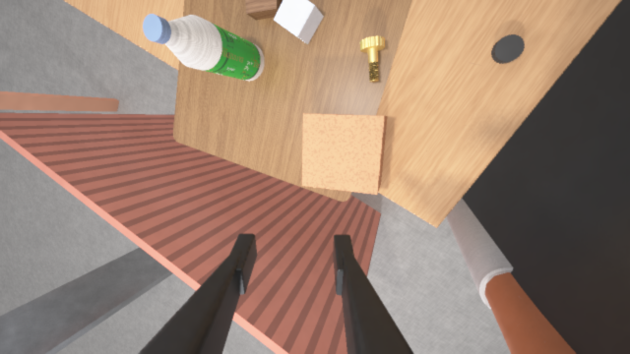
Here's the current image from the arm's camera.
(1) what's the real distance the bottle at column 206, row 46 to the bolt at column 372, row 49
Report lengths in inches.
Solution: 9.7
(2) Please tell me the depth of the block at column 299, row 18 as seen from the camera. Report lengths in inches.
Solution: 16.1
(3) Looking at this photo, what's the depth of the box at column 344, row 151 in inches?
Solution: 16.1
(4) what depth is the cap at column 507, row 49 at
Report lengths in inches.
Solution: 14.3
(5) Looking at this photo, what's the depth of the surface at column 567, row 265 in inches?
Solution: 13.2
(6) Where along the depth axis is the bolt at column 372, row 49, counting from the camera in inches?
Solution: 16.0
